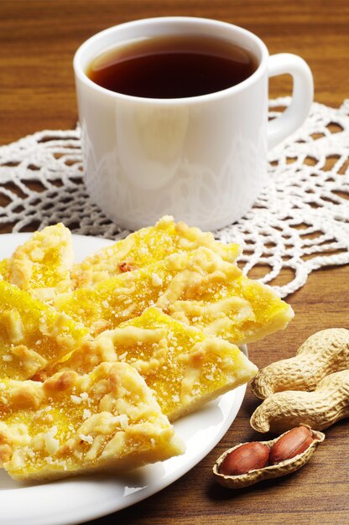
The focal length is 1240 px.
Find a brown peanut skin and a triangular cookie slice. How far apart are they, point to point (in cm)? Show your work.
Brown peanut skin: at (245, 459), depth ≈ 40.6 cm
Triangular cookie slice: at (184, 298), depth ≈ 42.7 cm
Difference across the image ≈ 5.6 cm
Depth difference = 42.7 − 40.6 = 2.1 cm
Total distance = √(difference across the image² + depth difference²) = √(5.6² + 2.1²) = 6.0 cm
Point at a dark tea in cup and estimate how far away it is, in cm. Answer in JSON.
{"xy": [172, 66], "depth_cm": 52.9}
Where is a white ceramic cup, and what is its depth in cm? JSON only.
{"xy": [183, 134], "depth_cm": 49.2}
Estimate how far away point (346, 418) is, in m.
0.433
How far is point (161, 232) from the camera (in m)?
0.456
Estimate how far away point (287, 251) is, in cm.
51.5
